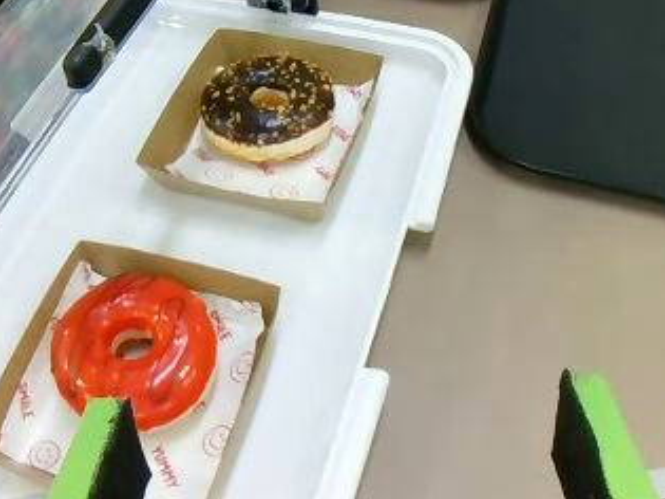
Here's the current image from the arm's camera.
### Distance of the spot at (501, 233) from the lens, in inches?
about 19.0 in

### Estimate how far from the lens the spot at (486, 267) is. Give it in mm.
about 468 mm

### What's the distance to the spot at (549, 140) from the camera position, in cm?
about 52.5 cm

